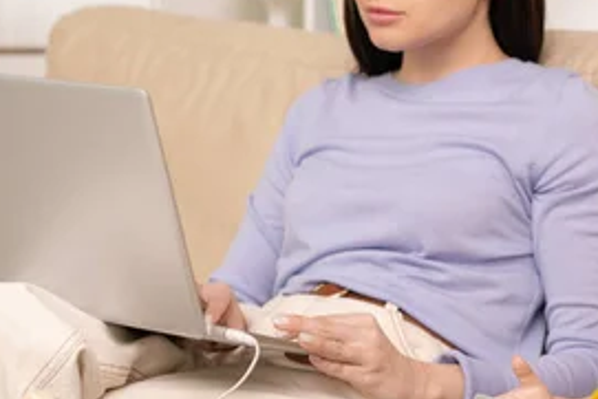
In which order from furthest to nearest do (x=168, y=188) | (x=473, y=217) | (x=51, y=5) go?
(x=51, y=5)
(x=473, y=217)
(x=168, y=188)

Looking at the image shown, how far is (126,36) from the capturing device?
88.4 inches

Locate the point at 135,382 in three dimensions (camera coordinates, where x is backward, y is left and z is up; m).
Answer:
(-1.51, 0.15, -0.17)

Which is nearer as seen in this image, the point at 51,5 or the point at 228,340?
the point at 228,340

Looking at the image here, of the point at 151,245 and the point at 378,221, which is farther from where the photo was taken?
the point at 378,221

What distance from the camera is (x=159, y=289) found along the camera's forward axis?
1.36 m

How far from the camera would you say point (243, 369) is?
5.15 feet

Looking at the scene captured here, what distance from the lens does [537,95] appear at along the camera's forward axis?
5.31 feet

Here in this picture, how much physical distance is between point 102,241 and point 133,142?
0.12 metres

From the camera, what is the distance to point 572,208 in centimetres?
154

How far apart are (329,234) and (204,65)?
1.77 feet

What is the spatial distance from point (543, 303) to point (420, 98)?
263 millimetres

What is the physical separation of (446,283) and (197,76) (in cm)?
66

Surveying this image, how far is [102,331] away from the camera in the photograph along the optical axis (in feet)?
4.79

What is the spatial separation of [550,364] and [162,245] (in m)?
0.38

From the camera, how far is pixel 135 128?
1.28 metres

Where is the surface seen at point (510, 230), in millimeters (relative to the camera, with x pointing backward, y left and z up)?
(-1581, -211, -31)

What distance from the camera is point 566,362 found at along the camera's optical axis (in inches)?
57.1

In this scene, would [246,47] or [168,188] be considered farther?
[246,47]

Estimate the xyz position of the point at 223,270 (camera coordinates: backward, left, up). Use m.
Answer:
(-1.77, 0.08, -0.08)

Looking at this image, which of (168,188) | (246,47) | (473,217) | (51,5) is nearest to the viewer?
(168,188)

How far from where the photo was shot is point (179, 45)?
2.18 meters

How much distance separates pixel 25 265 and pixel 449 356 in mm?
399
